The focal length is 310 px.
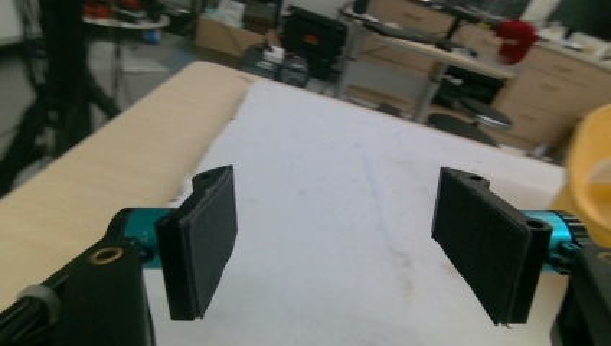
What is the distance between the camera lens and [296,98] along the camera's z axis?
386mm

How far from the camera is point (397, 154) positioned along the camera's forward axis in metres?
0.334

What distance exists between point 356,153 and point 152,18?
2803 millimetres

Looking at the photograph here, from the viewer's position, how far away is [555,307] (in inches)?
8.06

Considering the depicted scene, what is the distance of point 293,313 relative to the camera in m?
0.149

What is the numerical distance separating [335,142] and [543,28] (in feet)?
10.956

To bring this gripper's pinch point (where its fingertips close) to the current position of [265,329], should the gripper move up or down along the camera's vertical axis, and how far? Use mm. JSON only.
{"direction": "down", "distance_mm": 62}

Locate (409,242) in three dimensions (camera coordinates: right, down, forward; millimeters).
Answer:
(72, 48, 216)

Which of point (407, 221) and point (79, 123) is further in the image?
point (79, 123)

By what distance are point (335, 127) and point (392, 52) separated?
2.484 meters

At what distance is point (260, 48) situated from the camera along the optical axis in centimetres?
162.7

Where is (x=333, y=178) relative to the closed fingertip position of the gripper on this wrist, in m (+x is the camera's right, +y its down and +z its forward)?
(0.013, -0.003, 0.145)

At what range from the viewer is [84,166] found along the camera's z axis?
0.214 meters

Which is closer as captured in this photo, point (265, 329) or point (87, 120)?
point (265, 329)

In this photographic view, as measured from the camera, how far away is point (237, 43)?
2354 millimetres

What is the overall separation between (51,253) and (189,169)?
0.104 m

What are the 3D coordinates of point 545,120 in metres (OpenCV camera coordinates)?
(2.137, -0.468, 2.765)

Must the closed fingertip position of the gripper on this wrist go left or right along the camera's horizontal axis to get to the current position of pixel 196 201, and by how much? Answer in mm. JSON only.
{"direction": "left", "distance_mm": 37}

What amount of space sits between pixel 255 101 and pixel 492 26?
5.982 ft

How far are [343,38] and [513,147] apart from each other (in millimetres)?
1863

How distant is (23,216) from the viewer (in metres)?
0.170

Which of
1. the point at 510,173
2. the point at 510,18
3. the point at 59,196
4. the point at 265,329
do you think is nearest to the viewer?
the point at 265,329

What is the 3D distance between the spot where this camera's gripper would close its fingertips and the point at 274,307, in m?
0.071

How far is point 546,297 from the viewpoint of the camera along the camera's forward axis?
0.211 m

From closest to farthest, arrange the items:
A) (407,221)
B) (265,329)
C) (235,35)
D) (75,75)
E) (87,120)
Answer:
(265,329)
(407,221)
(75,75)
(87,120)
(235,35)

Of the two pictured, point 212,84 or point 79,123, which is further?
point 79,123

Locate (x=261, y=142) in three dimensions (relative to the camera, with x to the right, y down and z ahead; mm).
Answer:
(-39, -27, 276)
